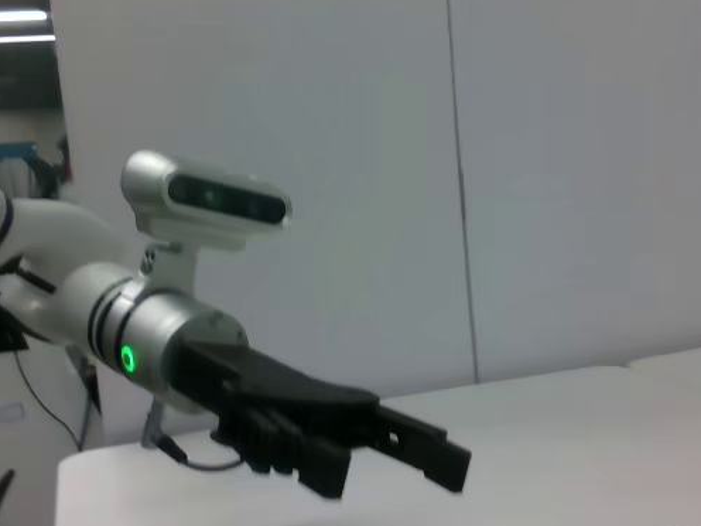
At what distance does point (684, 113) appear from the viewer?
38.25 inches

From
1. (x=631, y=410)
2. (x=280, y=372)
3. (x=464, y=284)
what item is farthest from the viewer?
(x=464, y=284)

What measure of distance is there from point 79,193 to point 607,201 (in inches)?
21.97

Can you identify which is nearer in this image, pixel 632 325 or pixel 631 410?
pixel 631 410

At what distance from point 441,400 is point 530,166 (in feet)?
0.881

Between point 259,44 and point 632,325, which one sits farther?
point 632,325

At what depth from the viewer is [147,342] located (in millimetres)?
495

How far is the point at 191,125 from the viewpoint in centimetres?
81.3

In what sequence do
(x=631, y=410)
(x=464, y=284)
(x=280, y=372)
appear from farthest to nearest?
(x=464, y=284)
(x=631, y=410)
(x=280, y=372)

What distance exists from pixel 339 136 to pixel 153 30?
0.674 ft

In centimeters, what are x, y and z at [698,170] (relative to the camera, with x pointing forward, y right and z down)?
(98.4, 39.2, -10.5)

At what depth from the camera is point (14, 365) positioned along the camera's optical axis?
158.7 centimetres

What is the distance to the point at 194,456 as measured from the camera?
2.473 ft

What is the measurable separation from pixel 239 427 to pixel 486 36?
578 mm

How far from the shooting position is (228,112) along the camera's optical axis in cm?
82.2

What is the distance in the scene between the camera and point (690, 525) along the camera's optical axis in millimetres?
542

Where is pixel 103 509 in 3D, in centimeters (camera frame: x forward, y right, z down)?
(64.7, -18.5, 18.5)

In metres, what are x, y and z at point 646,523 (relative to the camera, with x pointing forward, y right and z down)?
(0.549, 0.184, 0.162)

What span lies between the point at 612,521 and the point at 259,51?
1.709 feet

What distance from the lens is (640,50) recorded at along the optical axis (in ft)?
3.102

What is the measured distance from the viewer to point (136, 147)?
80.2cm

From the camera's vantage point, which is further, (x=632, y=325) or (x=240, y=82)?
(x=632, y=325)

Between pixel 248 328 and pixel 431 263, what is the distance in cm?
20.5
